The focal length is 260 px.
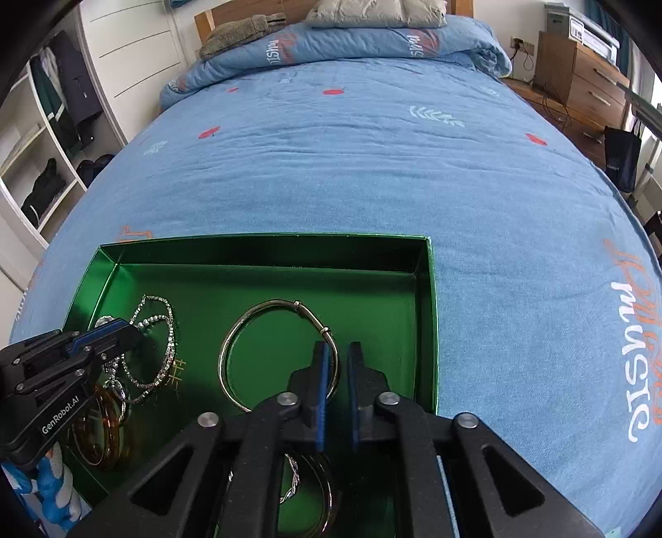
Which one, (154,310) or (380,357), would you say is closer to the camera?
(380,357)

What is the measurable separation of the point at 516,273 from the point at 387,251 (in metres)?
0.10

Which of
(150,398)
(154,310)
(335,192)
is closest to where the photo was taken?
(150,398)

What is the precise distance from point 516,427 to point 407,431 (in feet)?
0.31

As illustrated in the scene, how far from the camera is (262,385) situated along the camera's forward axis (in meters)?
0.13

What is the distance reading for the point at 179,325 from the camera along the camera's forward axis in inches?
5.95

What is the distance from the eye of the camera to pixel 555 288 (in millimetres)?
137

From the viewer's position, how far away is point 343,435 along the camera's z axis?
0.11m

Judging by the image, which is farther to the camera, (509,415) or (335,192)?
(335,192)

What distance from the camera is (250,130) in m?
0.33

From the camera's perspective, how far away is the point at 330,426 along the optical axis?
0.371 feet

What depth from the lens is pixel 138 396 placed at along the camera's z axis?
125mm

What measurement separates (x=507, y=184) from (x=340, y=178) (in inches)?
6.80

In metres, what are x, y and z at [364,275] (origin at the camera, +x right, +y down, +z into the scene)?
(0.017, -0.004, 0.153)

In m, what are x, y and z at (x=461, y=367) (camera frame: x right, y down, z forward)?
(0.068, 0.047, 0.122)

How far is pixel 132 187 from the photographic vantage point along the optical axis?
307 millimetres

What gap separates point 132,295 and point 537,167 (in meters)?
0.46

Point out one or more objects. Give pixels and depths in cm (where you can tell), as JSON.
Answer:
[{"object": "bangle", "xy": [248, 327]}, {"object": "blue bedspread", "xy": [372, 166], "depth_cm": 23.3}]
